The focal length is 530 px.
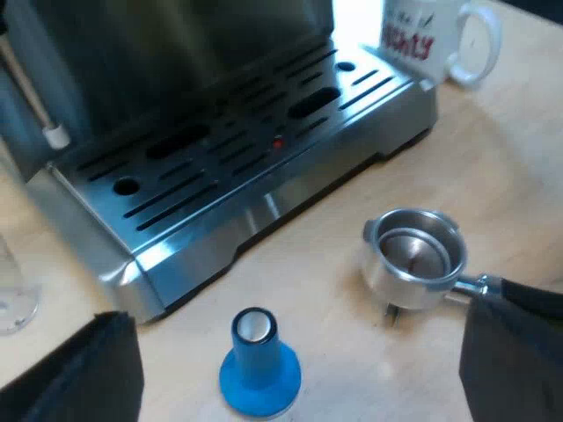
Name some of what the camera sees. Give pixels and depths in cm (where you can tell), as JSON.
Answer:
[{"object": "printed white mug", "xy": [435, 40], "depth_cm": 50.3}, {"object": "steel machine", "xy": [237, 176], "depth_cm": 38.1}, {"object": "pale wooden table", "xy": [515, 158], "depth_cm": 47.3}, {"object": "clear measuring glass", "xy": [12, 294]}]

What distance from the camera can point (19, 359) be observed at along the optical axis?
350 millimetres

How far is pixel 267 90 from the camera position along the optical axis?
44.8 centimetres

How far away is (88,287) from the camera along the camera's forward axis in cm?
38.6

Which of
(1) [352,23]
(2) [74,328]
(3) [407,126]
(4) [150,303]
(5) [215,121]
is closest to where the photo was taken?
(4) [150,303]

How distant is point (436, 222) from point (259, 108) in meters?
0.175

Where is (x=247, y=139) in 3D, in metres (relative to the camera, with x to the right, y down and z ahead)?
(-0.031, -0.065, 0.408)

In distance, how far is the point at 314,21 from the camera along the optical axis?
0.498m

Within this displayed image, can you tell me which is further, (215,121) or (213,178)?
(215,121)

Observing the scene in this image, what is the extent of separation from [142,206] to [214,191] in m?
0.049

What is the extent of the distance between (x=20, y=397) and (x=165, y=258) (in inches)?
10.22

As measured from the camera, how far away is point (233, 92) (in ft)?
1.467

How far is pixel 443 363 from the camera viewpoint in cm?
34.5

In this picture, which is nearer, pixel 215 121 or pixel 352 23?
pixel 215 121

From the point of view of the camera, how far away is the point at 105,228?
34.9 cm

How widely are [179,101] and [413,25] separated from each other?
0.750 feet

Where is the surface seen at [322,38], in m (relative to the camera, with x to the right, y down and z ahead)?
(0.031, -0.174, 0.501)

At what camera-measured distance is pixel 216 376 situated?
34.0 centimetres
